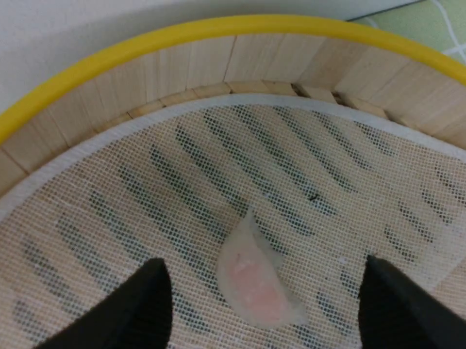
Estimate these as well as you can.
The pinkish dumpling seen at (262, 301) width, in m? Tell me briefly.

Edge to edge, the pinkish dumpling seen at (262, 301) spans 0.025 m.

The length of the pinkish dumpling seen at (262, 301) is what, in m? Tell me briefly.

The object referred to as the pinkish dumpling seen at (262, 301) is roughly 0.038 m long.

